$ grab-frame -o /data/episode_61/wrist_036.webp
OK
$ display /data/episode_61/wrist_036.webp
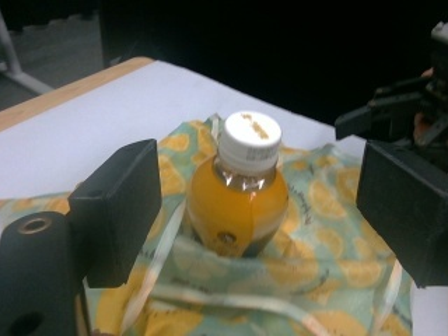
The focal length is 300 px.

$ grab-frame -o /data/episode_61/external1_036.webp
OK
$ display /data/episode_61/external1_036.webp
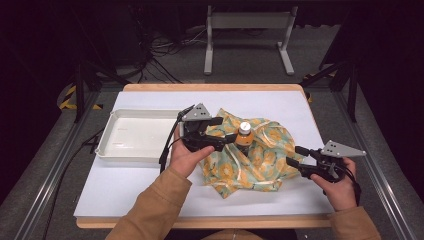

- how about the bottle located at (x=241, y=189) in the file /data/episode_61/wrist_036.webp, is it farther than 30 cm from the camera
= no
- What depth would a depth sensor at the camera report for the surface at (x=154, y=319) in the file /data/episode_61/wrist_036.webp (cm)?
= 16.7
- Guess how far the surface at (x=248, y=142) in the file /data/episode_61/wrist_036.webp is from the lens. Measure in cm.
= 14.1
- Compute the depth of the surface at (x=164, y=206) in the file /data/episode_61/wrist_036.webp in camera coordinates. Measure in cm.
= 20.0
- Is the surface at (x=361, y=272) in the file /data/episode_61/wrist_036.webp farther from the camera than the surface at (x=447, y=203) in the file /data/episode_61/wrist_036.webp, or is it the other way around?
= surface at (x=361, y=272) in the file /data/episode_61/wrist_036.webp
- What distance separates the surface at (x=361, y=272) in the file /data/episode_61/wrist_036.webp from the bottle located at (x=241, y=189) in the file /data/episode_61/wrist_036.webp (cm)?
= 13.3
